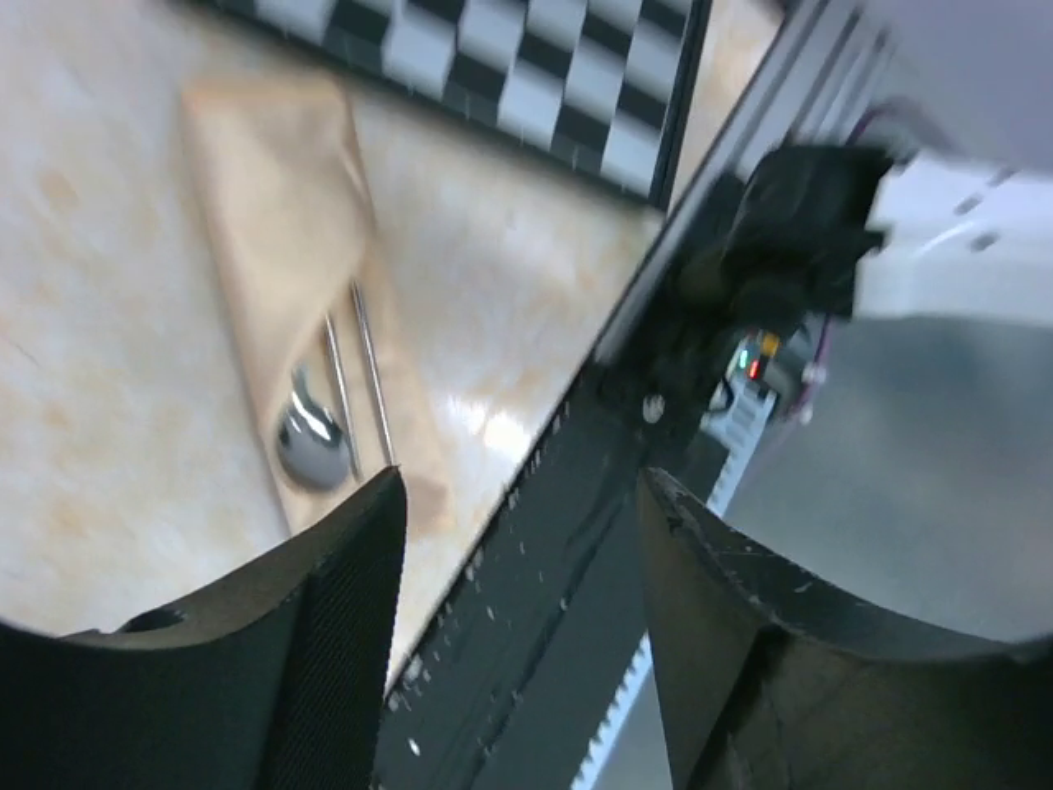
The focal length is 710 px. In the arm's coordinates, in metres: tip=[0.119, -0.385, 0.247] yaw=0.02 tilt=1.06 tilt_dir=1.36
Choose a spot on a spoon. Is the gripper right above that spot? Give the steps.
Spoon: at (313, 448)
Where the gripper would land: (345, 496)
Offset right in the picture ≈ -0.020 m
Offset up in the picture ≈ 0.024 m
Picture right, in the arm's axes = (cos(yaw), sin(yaw)) = (cos(0.02), sin(0.02)) = (1.000, 0.020)
Picture up, in the arm's axes = (-sin(yaw), cos(yaw)) = (-0.020, 1.000)
Move = offset right × picture right + offset up × picture up = -0.020 × (1.000, 0.020) + 0.024 × (-0.020, 1.000) = (-0.020, 0.024) m
Target = tip + move = (0.119, -0.385) + (-0.020, 0.024) = (0.099, -0.361) m
Distance to move = √((-0.020)² + 0.024²) = 0.031 m
Lined up (within 0.02 m)? 0.031 ≥ 0.02, so no
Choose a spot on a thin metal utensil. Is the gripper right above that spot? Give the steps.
Thin metal utensil: at (357, 295)
Where the gripper would land: (345, 496)
Offset right in the picture ≈ 0.002 m
Offset up in the picture ≈ 0.110 m
Picture right, in the arm's axes = (cos(yaw), sin(yaw)) = (cos(0.02), sin(0.02)) = (1.000, 0.020)
Picture up, in the arm's axes = (-sin(yaw), cos(yaw)) = (-0.020, 1.000)
Move = offset right × picture right + offset up × picture up = 0.002 × (1.000, 0.020) + 0.110 × (-0.020, 1.000) = (0.000, 0.110) m
Target = tip + move = (0.119, -0.385) + (0.000, 0.110) = (0.119, -0.275) m
Distance to move = √(0.000² + 0.110²) = 0.110 m
Lined up (within 0.02 m)? 0.110 ≥ 0.02, so no
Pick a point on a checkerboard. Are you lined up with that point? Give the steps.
Checkerboard: at (565, 73)
Where the gripper would land: (345, 496)
Offset right in the picture ≈ 0.121 m
Offset up in the picture ≈ 0.263 m
Picture right, in the arm's axes = (cos(yaw), sin(yaw)) = (cos(0.02), sin(0.02)) = (1.000, 0.020)
Picture up, in the arm's axes = (-sin(yaw), cos(yaw)) = (-0.020, 1.000)
Move = offset right × picture right + offset up × picture up = 0.121 × (1.000, 0.020) + 0.263 × (-0.020, 1.000) = (0.116, 0.265) m
Target = tip + move = (0.119, -0.385) + (0.116, 0.265) = (0.235, -0.120) m
Distance to move = √(0.116² + 0.265²) = 0.289 m
Lined up (within 0.02 m)? 0.289 ≥ 0.02, so no
